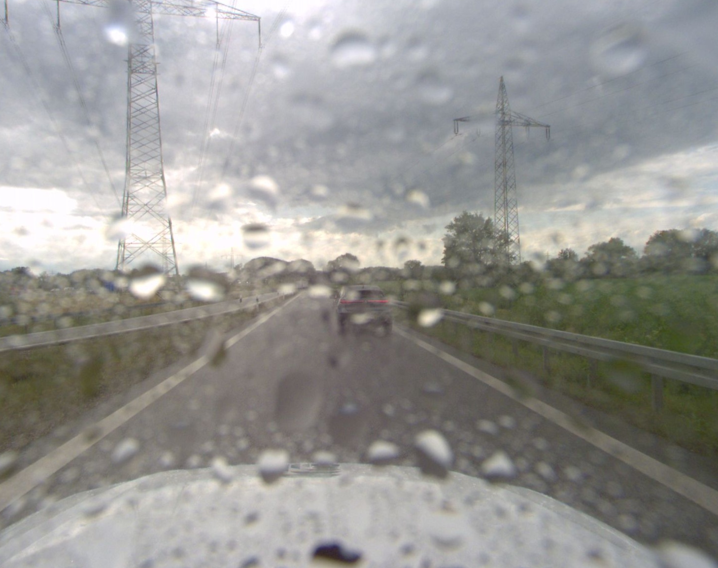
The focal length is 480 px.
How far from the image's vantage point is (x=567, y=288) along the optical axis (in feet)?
46.7

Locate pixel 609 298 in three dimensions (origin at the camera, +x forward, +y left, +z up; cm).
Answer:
(1341, -633, -35)

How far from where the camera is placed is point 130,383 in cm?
739

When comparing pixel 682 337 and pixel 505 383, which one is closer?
pixel 505 383

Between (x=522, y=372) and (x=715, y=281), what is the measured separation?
338cm

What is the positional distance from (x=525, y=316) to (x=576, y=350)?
700 cm

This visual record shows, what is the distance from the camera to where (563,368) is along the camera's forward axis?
8205 millimetres

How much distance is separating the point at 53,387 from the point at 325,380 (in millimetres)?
4477

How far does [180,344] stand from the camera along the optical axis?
1239cm

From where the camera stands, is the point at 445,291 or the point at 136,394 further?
the point at 445,291

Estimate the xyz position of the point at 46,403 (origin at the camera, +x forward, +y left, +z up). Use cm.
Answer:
(581, 416, -156)

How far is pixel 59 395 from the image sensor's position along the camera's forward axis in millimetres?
6629

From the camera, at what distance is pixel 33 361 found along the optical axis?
383 inches

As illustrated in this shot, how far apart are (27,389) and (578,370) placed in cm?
875

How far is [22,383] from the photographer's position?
804 cm

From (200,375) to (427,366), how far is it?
4.13 metres

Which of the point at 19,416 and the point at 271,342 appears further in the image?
the point at 271,342

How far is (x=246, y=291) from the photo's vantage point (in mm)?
28558

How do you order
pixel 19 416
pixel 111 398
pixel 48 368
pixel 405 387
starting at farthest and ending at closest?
pixel 48 368, pixel 405 387, pixel 111 398, pixel 19 416

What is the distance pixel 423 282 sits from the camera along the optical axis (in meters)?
29.8

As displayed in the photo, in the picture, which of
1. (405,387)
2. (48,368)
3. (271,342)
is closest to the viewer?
(405,387)

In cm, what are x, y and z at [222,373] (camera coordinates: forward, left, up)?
(804, 241, -154)

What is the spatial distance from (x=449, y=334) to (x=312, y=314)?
12.9 feet
